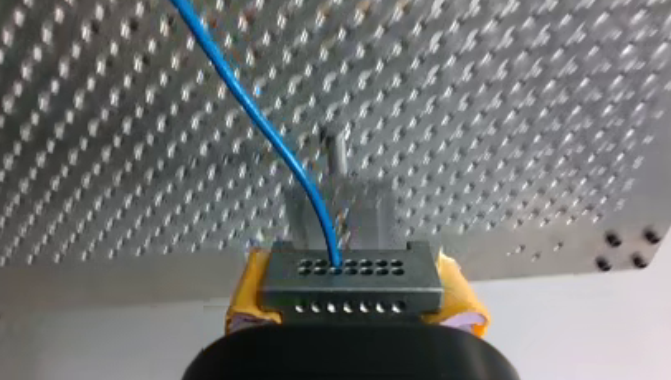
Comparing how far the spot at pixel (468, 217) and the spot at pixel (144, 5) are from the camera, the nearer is the spot at pixel (144, 5).
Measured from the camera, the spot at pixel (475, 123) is 310 mm away.
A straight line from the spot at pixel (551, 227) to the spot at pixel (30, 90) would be 356 mm long.
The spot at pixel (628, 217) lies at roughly 373 mm from the camera.
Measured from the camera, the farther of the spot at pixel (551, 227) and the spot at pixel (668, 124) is the spot at pixel (551, 227).
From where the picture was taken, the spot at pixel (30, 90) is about 281 mm away.
